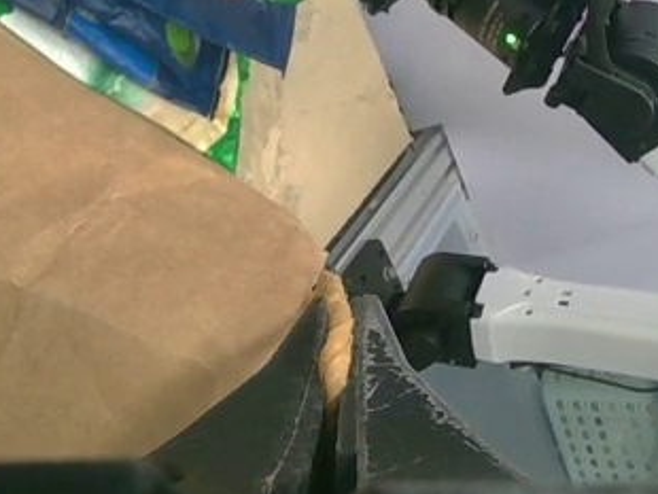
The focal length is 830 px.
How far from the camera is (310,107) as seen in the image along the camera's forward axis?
758 mm

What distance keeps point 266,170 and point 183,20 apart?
0.188 metres

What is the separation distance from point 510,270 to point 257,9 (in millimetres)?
287

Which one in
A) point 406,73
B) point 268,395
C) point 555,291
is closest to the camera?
point 268,395

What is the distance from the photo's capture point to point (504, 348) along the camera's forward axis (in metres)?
0.639

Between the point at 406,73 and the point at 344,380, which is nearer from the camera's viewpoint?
the point at 344,380

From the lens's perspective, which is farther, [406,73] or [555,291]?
[406,73]

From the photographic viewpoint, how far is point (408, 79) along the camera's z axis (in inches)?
35.69

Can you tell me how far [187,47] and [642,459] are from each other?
80.4 centimetres

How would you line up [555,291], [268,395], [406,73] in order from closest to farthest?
1. [268,395]
2. [555,291]
3. [406,73]

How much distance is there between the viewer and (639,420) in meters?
1.036

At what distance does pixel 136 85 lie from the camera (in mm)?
561

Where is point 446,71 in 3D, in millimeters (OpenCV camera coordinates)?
(129, -192, 883)

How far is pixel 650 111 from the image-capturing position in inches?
17.25

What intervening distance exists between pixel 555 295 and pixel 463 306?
0.071 meters

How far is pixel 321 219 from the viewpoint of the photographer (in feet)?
2.484

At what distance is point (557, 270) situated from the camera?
983mm

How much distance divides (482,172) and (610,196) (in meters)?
0.147

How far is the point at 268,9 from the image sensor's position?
1.888 ft

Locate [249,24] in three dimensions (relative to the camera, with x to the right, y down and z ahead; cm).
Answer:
(-5.5, -15.4, 56.4)

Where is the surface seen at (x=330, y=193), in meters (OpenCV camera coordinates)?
(0.002, -0.050, 0.769)
